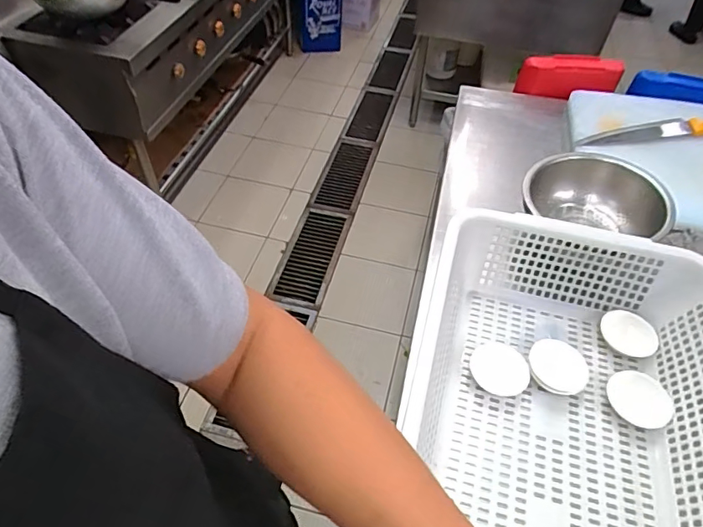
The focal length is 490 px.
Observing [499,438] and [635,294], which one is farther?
[635,294]

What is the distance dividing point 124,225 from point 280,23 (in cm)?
274.8

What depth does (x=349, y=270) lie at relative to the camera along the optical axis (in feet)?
6.179

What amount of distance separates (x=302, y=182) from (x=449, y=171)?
1.333 m

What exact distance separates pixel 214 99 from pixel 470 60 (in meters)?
1.206

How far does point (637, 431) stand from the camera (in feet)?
1.905

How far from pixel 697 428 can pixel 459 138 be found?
2.102 ft

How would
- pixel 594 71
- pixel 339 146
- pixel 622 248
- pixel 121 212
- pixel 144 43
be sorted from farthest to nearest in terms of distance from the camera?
pixel 339 146, pixel 144 43, pixel 594 71, pixel 622 248, pixel 121 212

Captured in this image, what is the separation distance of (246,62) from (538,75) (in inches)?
67.91

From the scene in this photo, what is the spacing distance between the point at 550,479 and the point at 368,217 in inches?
62.55

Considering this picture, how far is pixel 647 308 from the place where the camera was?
0.668m

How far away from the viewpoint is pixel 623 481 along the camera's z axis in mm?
554

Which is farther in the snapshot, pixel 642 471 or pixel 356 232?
pixel 356 232

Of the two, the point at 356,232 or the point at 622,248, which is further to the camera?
the point at 356,232

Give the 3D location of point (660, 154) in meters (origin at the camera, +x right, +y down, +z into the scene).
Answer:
(0.581, -0.205, 0.919)

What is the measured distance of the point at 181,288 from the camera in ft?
0.879

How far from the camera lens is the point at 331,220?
2.072m

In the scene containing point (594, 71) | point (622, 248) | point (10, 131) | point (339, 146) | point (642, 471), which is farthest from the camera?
point (339, 146)

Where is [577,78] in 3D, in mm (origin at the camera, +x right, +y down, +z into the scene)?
(495, -406, 1071)

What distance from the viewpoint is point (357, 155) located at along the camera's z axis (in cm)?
232.1

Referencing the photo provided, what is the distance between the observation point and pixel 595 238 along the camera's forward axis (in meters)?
0.639

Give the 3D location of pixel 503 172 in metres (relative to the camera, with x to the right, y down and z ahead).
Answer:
(0.284, -0.170, 0.913)

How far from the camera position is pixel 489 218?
0.660 metres
